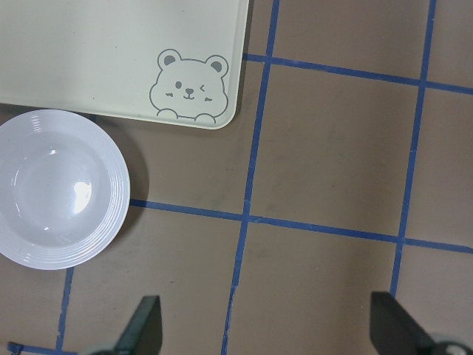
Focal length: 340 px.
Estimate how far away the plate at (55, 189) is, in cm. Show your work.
Actual size ≈ 22.1 cm
Edge pixels: (65, 111), (65, 268)
Size in the image = 268 − 111 = 157 px
Depth = focal length × actual size ÷ size in the image = 340 × 22.1 ÷ 157 = 47.9 cm
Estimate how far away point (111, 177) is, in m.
0.487
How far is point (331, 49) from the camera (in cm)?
51.2
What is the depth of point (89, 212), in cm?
50.3
